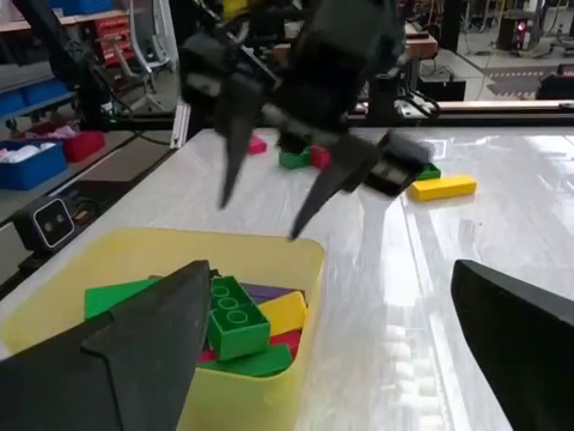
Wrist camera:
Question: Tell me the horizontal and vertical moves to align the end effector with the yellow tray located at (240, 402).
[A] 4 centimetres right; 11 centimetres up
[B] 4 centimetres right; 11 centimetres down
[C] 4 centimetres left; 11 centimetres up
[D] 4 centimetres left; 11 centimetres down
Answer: D

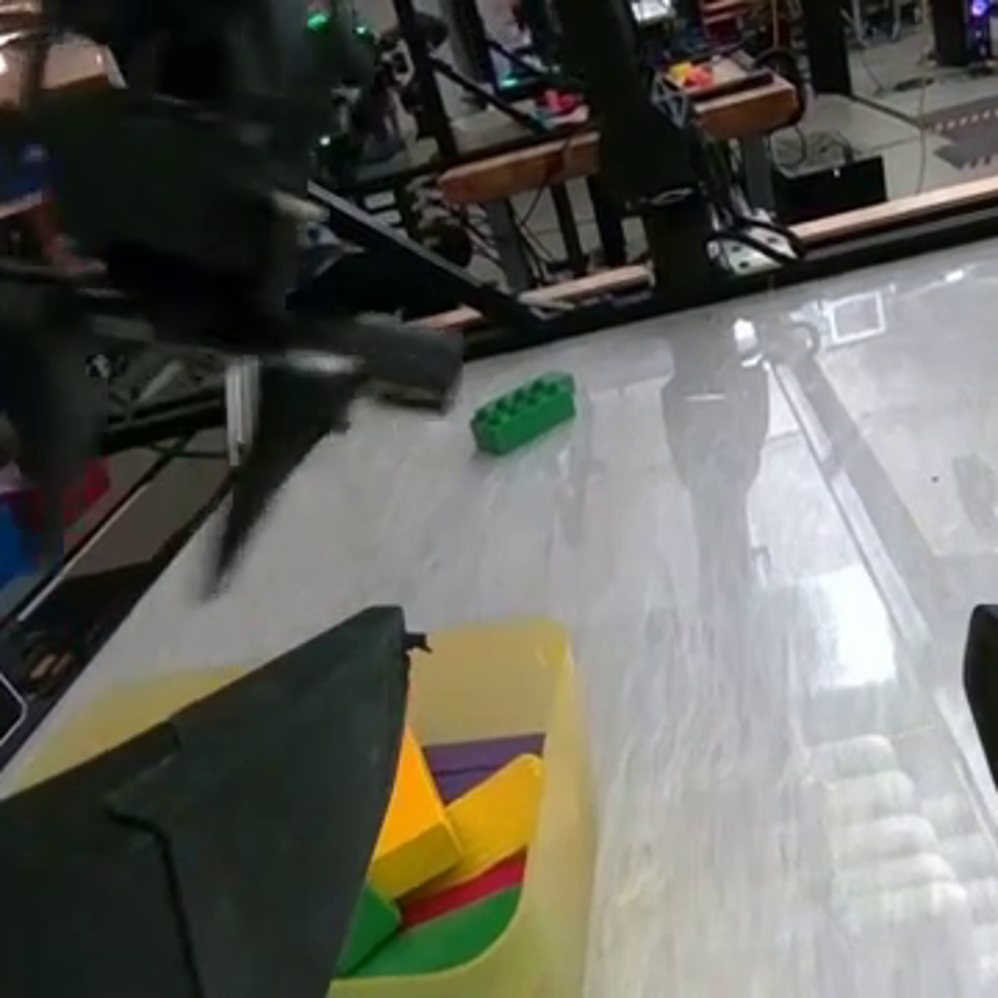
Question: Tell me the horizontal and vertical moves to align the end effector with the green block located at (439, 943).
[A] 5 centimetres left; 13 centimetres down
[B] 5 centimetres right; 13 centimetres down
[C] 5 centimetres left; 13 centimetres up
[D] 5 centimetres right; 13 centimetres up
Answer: A

